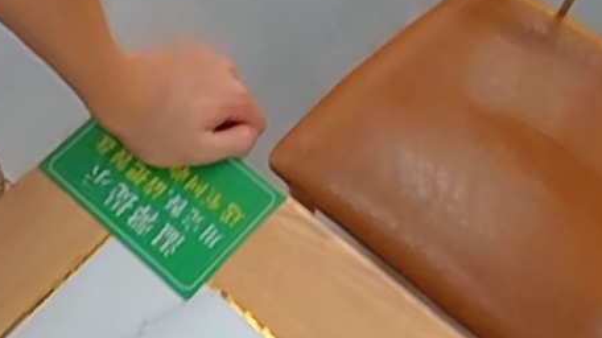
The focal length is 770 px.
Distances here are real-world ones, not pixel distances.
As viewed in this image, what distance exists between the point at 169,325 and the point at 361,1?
119.5 cm

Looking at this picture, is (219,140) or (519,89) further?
(519,89)

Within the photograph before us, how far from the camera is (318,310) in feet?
1.648

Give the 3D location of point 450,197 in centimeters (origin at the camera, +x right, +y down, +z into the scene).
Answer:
(16.7, 3.2, 85.3)

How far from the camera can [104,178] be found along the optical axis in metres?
0.544

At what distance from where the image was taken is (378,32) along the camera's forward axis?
5.219ft

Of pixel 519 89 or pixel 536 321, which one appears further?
pixel 519 89

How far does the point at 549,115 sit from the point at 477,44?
12.4 cm

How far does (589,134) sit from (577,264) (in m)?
0.170

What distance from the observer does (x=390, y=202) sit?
0.871 meters

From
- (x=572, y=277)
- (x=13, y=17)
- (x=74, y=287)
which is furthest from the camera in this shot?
(x=572, y=277)

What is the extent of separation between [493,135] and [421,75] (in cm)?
11.1

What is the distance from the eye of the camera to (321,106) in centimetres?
90.5

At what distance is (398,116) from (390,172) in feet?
0.224

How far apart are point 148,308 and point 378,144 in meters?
0.434

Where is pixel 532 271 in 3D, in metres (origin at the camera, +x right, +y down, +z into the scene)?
(0.248, 0.109, 0.816)

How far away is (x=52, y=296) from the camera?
510 mm

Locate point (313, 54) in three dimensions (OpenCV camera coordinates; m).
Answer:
(0.027, -0.245, 1.651)

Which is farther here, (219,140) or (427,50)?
(427,50)

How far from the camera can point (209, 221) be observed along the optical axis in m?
0.530

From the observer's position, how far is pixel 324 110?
0.903 meters

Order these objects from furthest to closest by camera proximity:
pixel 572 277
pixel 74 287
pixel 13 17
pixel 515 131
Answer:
1. pixel 515 131
2. pixel 572 277
3. pixel 74 287
4. pixel 13 17

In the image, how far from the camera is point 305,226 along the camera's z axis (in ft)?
1.727
